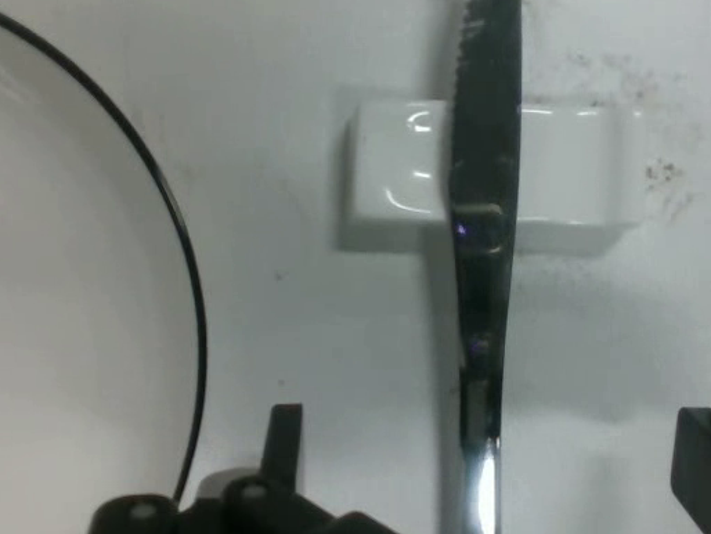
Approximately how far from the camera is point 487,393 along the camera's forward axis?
20.5 cm

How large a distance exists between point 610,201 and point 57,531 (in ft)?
0.515

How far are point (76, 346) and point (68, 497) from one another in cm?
3.7

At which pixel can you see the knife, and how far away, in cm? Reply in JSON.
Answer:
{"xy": [483, 267], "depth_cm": 19.8}

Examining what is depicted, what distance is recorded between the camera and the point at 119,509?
119 mm

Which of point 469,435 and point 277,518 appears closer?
point 277,518

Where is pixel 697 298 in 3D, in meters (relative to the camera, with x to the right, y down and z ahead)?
(0.086, 0.008, 0.214)

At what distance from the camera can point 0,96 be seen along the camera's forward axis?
8.39 inches

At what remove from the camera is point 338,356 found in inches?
8.35

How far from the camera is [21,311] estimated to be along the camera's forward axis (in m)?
0.210

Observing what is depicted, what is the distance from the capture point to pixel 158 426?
209mm

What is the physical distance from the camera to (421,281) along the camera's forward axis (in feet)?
0.701

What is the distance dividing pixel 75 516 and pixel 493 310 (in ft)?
0.376

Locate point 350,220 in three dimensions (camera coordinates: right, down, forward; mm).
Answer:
(-1, -11, 202)

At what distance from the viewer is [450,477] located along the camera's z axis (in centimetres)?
21.1

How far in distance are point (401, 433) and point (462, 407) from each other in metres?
0.017
